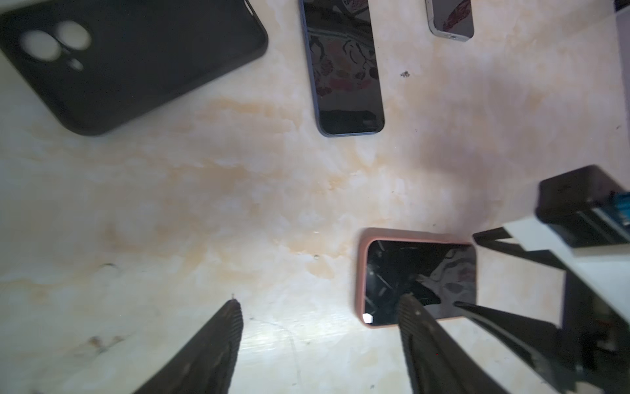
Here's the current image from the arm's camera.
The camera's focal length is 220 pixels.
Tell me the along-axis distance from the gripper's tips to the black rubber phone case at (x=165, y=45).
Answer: Around 12.5 cm.
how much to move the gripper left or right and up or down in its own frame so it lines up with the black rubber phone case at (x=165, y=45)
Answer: Left 10.9 cm, up 10.2 cm.
